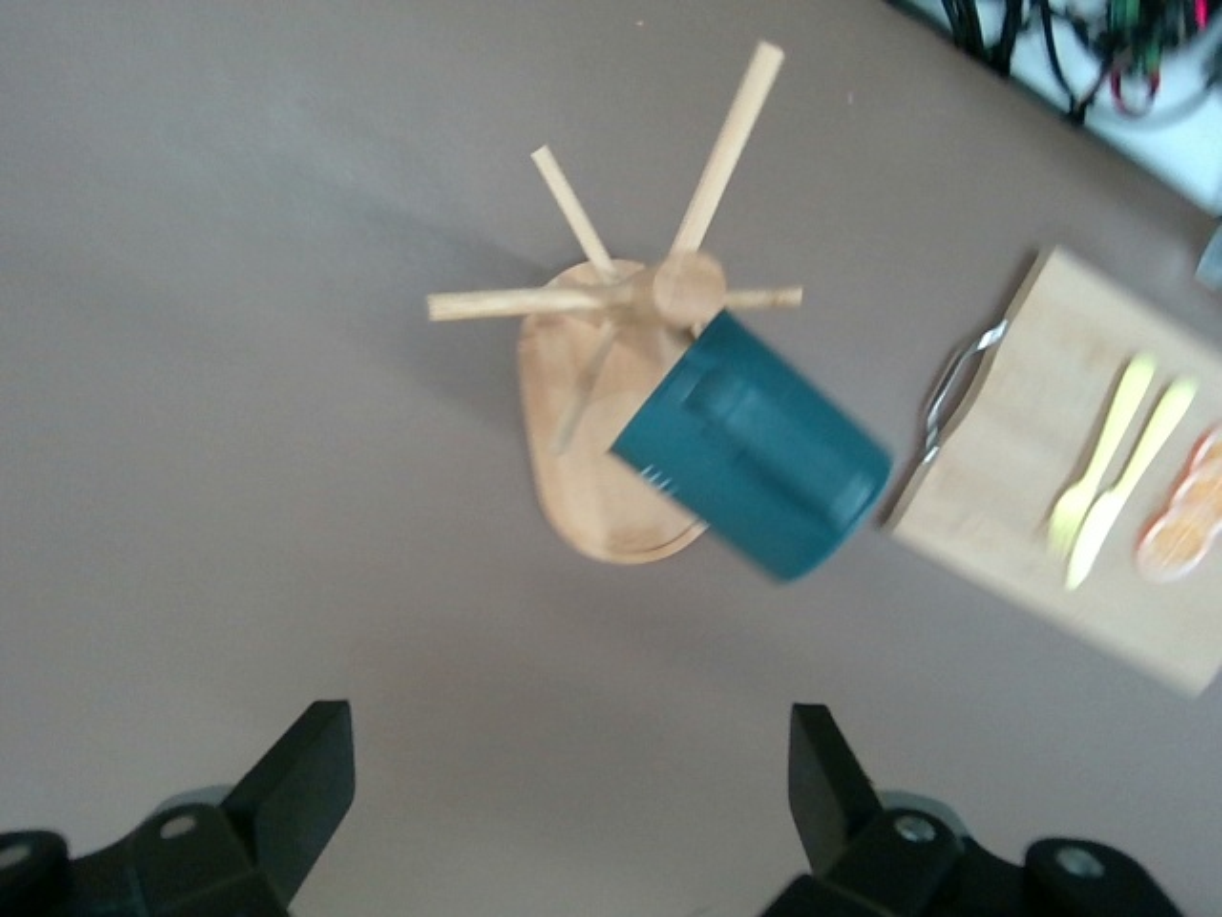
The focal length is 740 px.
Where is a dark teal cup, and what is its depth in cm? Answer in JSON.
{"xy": [736, 438], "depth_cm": 27.3}
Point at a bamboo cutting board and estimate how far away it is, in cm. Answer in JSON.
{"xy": [974, 507], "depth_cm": 56.8}
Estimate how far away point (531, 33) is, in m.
0.486
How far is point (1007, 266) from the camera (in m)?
0.552
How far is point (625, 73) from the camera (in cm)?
49.7
